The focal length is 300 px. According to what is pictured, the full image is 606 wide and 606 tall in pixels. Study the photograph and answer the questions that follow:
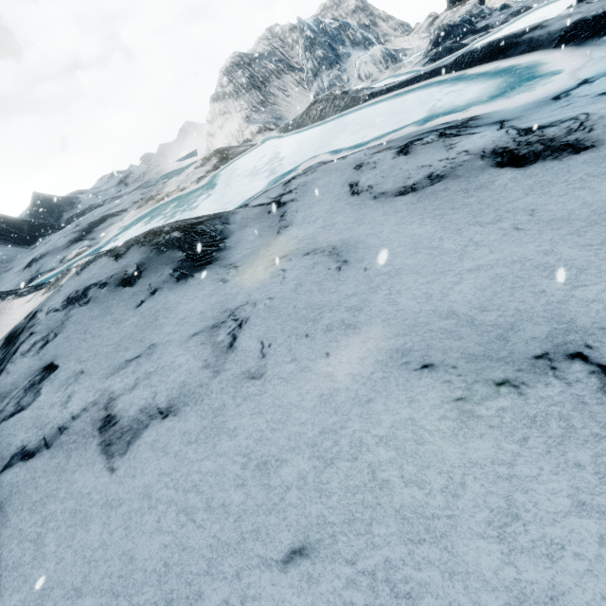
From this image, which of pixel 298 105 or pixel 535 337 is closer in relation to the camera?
pixel 535 337

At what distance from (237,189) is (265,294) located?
31.5ft

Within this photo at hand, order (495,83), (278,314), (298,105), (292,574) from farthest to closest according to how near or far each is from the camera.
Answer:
(298,105)
(495,83)
(278,314)
(292,574)

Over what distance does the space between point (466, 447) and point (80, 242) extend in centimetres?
1839

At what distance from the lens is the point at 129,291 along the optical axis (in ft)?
17.9

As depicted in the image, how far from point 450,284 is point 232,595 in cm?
268

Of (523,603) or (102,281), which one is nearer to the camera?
(523,603)

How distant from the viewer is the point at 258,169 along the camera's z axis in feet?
43.4

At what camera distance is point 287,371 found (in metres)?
2.65

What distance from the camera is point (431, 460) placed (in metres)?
1.69

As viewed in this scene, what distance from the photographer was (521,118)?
456cm

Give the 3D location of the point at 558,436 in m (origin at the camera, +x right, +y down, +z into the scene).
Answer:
(1.30, 0.68, 1.54)

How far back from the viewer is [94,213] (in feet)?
76.4

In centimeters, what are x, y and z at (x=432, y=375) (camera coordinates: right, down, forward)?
(89, 50, 209)

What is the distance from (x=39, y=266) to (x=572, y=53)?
20.4 meters

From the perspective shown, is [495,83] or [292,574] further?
[495,83]

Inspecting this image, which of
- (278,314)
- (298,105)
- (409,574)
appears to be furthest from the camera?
(298,105)

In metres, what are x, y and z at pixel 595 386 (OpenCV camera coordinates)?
(1.60, 0.46, 1.66)

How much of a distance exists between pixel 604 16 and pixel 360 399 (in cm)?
1082

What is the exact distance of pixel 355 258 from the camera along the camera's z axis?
371cm

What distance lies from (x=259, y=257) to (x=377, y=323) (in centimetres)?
276

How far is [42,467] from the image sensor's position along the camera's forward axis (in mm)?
3002

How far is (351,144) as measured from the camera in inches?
382
